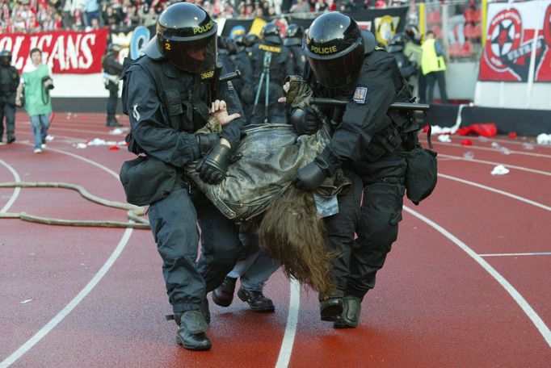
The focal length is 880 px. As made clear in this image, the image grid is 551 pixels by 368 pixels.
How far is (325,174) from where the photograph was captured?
15.9 feet

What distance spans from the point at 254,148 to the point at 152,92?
0.66 metres

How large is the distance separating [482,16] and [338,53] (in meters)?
14.1

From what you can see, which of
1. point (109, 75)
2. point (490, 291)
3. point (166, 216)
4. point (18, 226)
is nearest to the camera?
point (166, 216)

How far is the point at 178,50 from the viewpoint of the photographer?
488cm

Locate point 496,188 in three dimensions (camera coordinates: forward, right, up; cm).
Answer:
(1098, 275, -6)

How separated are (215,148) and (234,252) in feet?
2.07

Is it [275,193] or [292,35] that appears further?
[292,35]

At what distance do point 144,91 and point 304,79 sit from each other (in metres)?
1.08

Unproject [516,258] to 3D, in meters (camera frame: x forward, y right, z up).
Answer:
(7.27, 1.99, -0.62)

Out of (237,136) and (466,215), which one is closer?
(237,136)

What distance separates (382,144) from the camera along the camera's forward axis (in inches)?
203

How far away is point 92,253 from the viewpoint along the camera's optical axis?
7656 mm

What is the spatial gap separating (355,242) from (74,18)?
26032mm

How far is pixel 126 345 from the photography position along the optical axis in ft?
16.6

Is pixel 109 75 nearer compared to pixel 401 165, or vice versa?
pixel 401 165

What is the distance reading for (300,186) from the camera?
4844 mm

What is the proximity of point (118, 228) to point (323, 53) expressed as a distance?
435 centimetres

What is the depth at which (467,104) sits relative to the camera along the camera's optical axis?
18.6 metres

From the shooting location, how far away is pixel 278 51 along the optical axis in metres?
14.3

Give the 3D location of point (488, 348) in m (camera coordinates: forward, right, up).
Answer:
(4.97, 1.20, -0.93)

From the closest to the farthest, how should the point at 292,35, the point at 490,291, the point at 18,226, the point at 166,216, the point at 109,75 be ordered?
1. the point at 166,216
2. the point at 490,291
3. the point at 18,226
4. the point at 292,35
5. the point at 109,75

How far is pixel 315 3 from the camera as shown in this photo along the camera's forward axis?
72.6 ft
